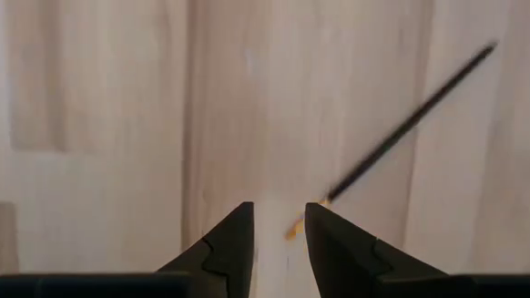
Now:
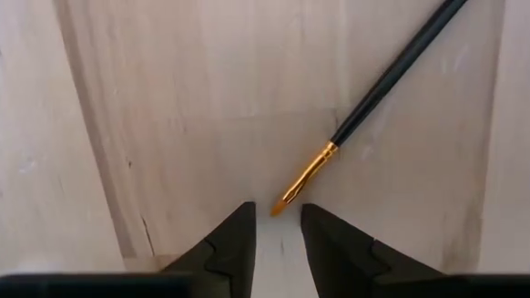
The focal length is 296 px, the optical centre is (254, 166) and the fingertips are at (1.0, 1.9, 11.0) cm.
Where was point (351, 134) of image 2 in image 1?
[339, 194]
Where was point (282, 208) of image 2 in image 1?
[295, 232]
